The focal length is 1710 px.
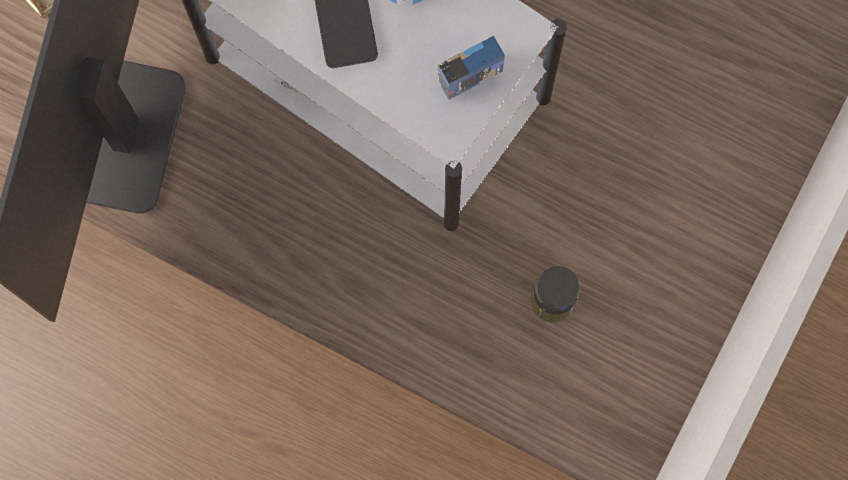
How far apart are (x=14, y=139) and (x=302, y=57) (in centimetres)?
54.7

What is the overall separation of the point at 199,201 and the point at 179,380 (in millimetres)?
867

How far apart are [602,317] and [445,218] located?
0.877ft

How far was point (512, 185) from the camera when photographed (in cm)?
249.1

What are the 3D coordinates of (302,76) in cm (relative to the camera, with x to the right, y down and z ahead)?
(-16.8, -22.5, 236.1)

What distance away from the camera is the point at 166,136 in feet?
8.202

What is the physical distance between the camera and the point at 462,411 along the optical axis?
7.944ft

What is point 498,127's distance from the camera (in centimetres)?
234.3

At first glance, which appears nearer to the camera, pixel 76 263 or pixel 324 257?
pixel 324 257

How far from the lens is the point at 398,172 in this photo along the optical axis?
2490 mm

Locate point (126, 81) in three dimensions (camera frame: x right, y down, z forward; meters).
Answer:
(-0.438, -0.233, 2.518)

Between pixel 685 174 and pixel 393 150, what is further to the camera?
pixel 685 174

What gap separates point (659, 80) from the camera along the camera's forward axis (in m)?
2.524

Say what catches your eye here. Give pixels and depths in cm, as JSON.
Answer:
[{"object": "monitor", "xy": [82, 144], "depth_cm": 232.4}]

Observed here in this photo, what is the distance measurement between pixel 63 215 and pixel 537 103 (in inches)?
27.72

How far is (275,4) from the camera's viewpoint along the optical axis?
2.220 meters

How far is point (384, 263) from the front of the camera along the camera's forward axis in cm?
246.8

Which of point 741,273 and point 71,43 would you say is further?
point 741,273
